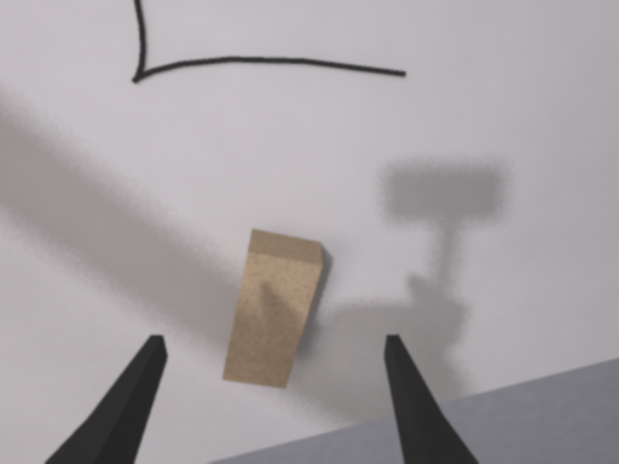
depth reading for the box at pixel (272, 308): 28.3 centimeters
depth reading for the spot at pixel (246, 94): 25.1 centimeters
depth reading for the spot at pixel (485, 428): 174.0 centimeters
depth reading for the spot at pixel (7, 256): 29.6 centimeters
depth reading for the spot at pixel (244, 456): 175.7 centimeters
depth reading for the spot at pixel (115, 348): 34.0 centimeters
